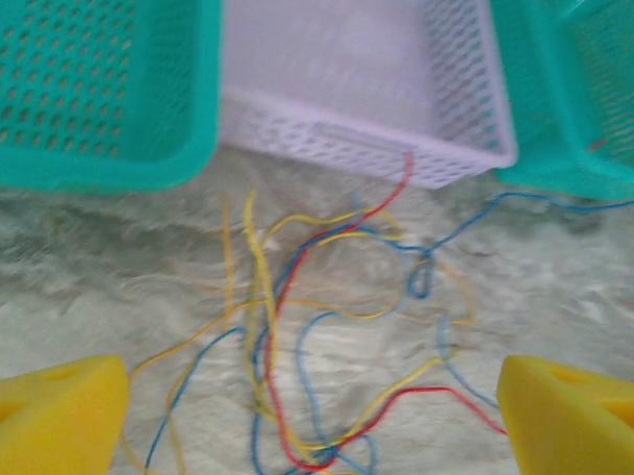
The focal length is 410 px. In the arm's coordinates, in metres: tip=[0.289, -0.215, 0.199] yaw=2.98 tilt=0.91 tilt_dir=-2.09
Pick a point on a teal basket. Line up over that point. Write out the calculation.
Teal basket: pixel (94, 69)
Where the gripper would land: (189, 387)
Error right in the image ≈ -0.090 m
Error up in the image ≈ 0.208 m
Image right, in the arm's axes = (cos(yaw), sin(yaw)) = (cos(2.98), sin(2.98)) = (-0.987, 0.161)
Image up, in the arm's axes = (-sin(yaw), cos(yaw)) = (-0.161, -0.987)
Move = error right × image right + error up × image up = -0.090 × (-0.987, 0.161) + 0.208 × (-0.161, -0.987) = (0.055, -0.220) m
New position = tip + move = (0.289, -0.215) + (0.055, -0.220) = (0.344, -0.435) m
Distance to move = √(0.055² + (-0.220)²) = 0.227 m
Lined up before the move (within 0.02 m)? 0.227 ≥ 0.02, so no
